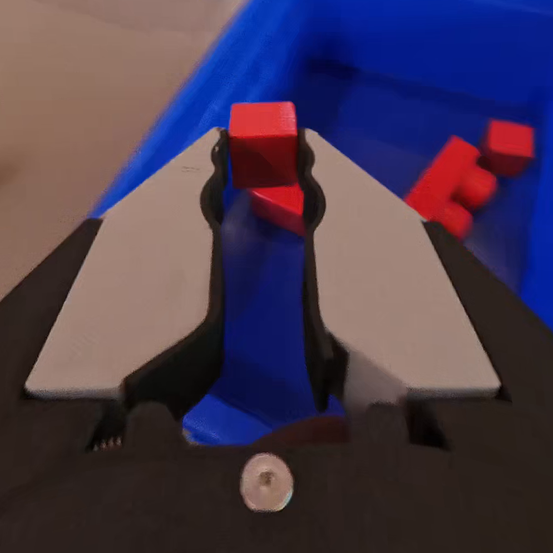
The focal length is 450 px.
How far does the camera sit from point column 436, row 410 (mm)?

67 mm

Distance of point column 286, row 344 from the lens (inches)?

10.6 in

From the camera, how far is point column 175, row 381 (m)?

0.074 m

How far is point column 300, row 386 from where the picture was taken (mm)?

261 mm

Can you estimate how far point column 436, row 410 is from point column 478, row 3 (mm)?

291 mm

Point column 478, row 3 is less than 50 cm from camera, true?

Yes

